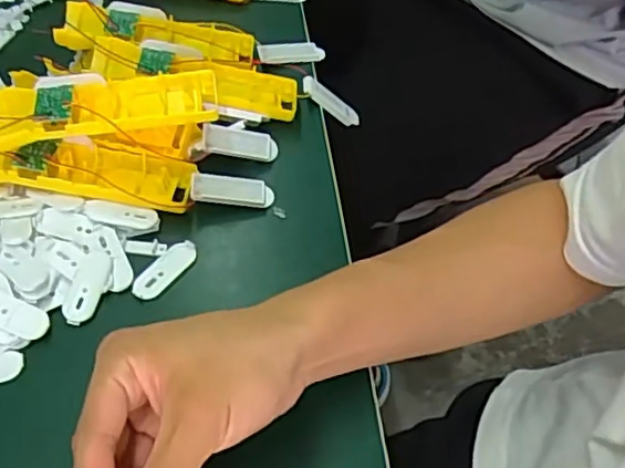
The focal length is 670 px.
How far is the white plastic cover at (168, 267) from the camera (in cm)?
43.9
